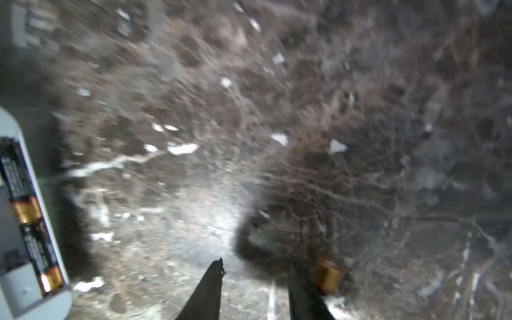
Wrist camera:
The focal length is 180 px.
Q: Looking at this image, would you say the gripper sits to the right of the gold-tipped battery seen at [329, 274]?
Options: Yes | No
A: No
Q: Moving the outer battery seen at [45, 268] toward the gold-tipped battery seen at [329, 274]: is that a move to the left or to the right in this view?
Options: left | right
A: right
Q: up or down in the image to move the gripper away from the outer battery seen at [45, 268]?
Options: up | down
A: up
